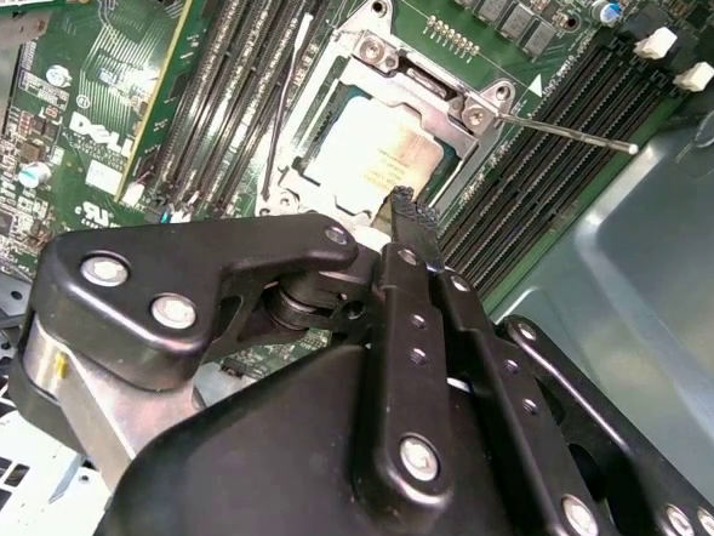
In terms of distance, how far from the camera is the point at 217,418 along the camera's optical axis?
63 millimetres

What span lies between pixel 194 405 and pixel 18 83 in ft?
0.588

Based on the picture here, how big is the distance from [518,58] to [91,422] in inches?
6.90

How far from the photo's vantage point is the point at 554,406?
107mm

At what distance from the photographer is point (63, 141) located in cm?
19.7

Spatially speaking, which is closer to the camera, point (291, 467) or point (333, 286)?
point (291, 467)

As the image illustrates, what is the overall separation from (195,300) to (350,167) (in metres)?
0.127

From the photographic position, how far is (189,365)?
0.070 meters

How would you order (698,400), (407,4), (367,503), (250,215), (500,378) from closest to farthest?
1. (367,503)
2. (500,378)
3. (698,400)
4. (407,4)
5. (250,215)

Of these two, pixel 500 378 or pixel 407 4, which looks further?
pixel 407 4

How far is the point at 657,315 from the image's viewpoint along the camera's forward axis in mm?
156

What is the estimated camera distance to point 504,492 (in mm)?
73

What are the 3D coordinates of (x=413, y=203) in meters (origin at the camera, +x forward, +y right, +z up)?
(0.161, 0.019, 0.022)

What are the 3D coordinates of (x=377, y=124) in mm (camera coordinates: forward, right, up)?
(182, 8, 55)

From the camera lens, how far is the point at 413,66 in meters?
0.177

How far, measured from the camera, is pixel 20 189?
208mm

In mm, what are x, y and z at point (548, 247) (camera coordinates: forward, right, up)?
(216, 87, 9)

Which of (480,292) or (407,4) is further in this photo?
(480,292)

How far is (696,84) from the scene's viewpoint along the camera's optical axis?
0.160 metres

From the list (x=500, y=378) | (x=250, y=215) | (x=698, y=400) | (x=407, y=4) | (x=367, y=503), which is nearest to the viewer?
(x=367, y=503)

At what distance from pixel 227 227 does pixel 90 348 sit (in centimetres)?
3.6

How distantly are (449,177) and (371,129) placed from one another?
0.127ft

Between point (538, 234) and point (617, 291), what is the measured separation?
4.6cm
